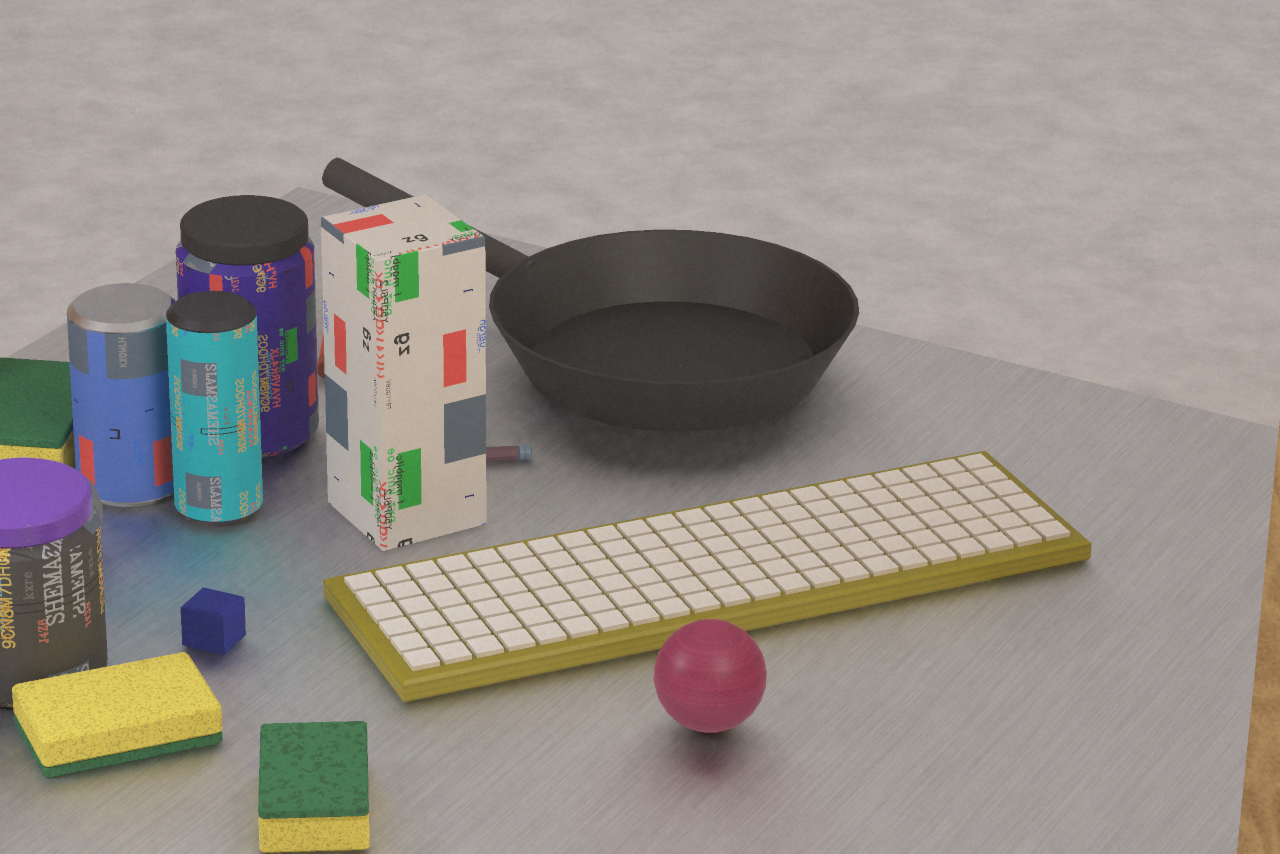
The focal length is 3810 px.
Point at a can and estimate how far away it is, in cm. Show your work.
Pixel: (214, 407)
Opposite edges: (210, 291), (218, 525)
Span in pixels = sqrt((218 - 210)^2 + (525 - 291)^2) = 234 px
True span: about 14.1 cm
Depth = focal length * true span / span in pixels = 3810 * 14.1 / 234 = 229.6 cm
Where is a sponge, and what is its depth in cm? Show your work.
Pixel: (116, 714)
Opposite edges: (20, 733), (213, 694)
Span in pixels = sqrt((213 - 20)^2 + (733 - 694)^2) = 197 px
True span: about 10.5 cm
Depth = focal length * true span / span in pixels = 3810 * 10.5 / 197 = 203.1 cm
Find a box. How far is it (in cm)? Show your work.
Pixel: (405, 370)
Opposite edges: (401, 200), (410, 543)
Span in pixels = sqrt((410 - 401)^2 + (543 - 200)^2) = 343 px
True span: about 20.4 cm
Depth = focal length * true span / span in pixels = 3810 * 20.4 / 343 = 226.6 cm
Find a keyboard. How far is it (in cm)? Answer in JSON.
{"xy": [698, 573], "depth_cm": 219.9}
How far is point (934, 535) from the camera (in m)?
2.244
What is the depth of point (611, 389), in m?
2.375
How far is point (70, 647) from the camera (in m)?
2.075
